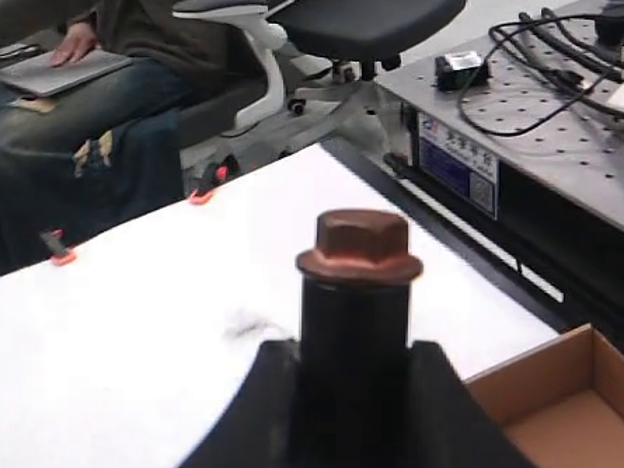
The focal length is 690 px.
**Judging by depth only, is the spot at pixel (x=289, y=439) nearer to the viewer than the spot at pixel (x=178, y=433)? (yes/no)**
yes

**The spot at pixel (x=289, y=439) and the spot at pixel (x=110, y=437): distance, in inches?**
roughly 15.4in

**Depth reading at the spot at pixel (x=110, y=437), in inches?**
roughly 18.3in

**Say how far the spot at pixel (x=77, y=304) is from the spot at pixel (x=572, y=418). [inches]**
roughly 15.4in

**In terms of depth, which comes first from the camera: the spot at pixel (x=572, y=418) or the spot at pixel (x=77, y=304)?**
the spot at pixel (x=572, y=418)

